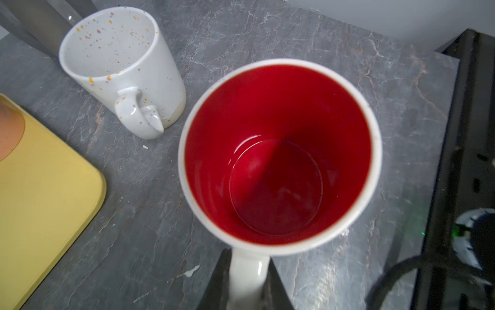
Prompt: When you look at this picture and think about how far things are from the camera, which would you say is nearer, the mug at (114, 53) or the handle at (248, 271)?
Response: handle

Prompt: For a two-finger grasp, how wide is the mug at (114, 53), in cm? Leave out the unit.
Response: 8.2

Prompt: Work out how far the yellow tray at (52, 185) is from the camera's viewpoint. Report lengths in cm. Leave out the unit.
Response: 20.8

